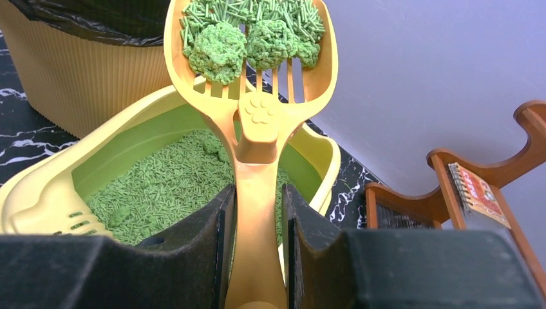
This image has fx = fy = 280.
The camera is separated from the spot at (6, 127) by 15.0 inches.
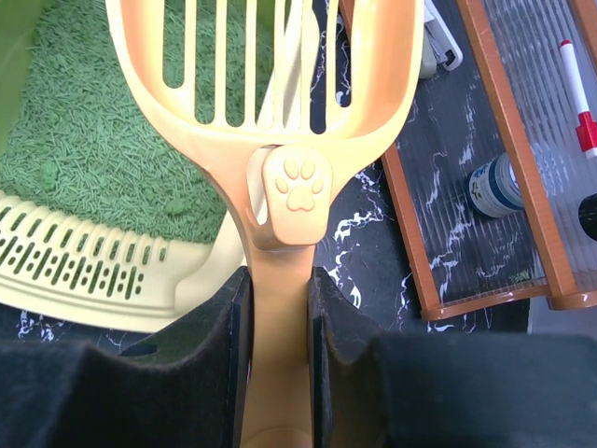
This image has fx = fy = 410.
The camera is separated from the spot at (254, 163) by 4.8 inches.
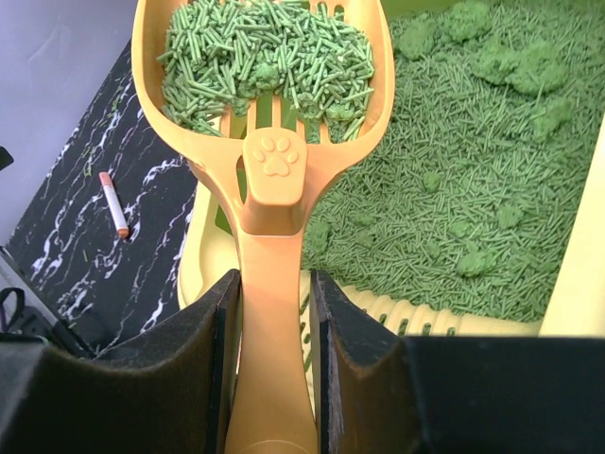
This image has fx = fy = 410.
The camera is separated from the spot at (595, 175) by 6.4 inches.
